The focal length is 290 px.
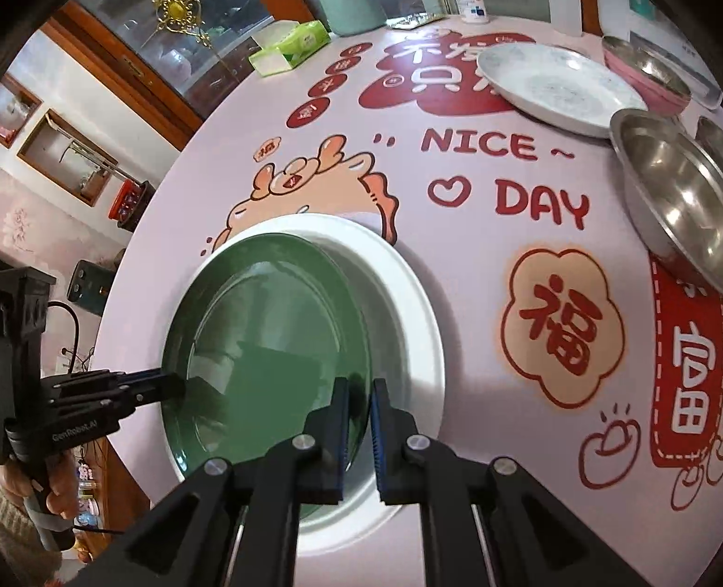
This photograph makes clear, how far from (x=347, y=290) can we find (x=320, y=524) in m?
0.124

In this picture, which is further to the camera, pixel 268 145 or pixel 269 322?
pixel 268 145

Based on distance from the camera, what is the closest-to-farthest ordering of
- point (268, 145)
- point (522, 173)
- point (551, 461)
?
point (551, 461) < point (522, 173) < point (268, 145)

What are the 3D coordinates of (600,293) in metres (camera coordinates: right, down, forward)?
(0.139, -0.003, 0.123)

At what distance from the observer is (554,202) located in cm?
15.2

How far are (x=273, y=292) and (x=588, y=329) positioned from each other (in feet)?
0.617

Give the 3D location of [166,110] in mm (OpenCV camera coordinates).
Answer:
(-786, -769, 783)

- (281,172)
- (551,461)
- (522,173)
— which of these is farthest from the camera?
(281,172)

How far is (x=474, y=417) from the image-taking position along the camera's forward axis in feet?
0.417

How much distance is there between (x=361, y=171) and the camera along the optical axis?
215 mm

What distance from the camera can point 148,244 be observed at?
323mm

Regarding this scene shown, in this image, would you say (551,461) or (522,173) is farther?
(522,173)

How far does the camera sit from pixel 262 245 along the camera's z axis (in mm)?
177

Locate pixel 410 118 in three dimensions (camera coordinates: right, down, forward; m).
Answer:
(0.045, -0.161, 0.223)

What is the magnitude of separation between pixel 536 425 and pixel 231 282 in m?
0.212

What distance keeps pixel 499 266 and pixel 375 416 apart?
0.364 feet

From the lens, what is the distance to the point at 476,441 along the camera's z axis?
0.122 m

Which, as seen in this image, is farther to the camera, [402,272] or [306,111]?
[306,111]

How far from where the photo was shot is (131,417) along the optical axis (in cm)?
22.0

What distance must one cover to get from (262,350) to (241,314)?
3.4 cm

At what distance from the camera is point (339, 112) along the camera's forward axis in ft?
0.867

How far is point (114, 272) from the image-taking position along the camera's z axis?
1036 millimetres

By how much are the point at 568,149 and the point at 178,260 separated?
15.25 inches
